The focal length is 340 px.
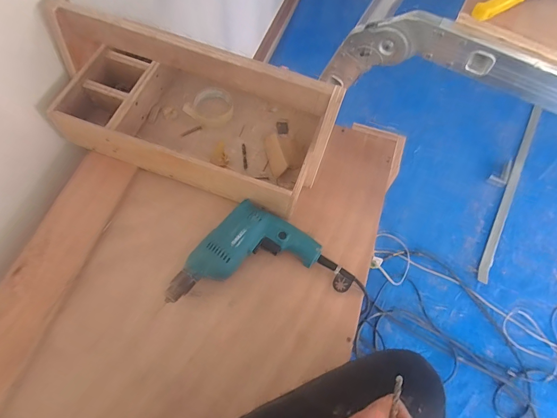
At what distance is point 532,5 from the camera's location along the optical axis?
508 mm

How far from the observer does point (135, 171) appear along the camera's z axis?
0.664m

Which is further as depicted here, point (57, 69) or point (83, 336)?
point (57, 69)

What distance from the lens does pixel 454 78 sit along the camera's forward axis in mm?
1642

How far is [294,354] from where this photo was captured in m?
0.555

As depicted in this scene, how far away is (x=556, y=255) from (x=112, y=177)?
158.8 cm

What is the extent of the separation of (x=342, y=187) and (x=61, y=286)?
1.730 ft

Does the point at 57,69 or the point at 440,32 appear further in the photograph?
the point at 57,69

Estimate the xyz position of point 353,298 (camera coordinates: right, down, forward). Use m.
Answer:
(0.128, 0.153, 0.589)

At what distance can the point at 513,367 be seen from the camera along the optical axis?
1.173m

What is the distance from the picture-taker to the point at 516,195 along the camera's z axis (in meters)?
1.451

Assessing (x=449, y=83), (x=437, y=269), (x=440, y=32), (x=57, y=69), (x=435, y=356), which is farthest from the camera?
(x=449, y=83)

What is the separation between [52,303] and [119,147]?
284mm

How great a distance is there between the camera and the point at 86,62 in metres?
0.638

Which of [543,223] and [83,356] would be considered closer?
[83,356]

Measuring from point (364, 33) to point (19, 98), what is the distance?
0.587 meters

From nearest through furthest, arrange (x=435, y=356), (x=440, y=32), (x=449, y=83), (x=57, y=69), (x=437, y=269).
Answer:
(x=440, y=32) → (x=57, y=69) → (x=435, y=356) → (x=437, y=269) → (x=449, y=83)

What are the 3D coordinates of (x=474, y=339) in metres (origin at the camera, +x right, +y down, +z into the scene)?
(0.695, 0.460, 1.223)

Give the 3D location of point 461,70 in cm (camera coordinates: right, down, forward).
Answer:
(29.2, -22.1, 55.1)

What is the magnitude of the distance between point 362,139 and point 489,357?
97.8 centimetres

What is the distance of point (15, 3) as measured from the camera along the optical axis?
1.595 ft

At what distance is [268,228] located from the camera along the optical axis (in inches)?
23.58

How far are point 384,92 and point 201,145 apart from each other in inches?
47.91
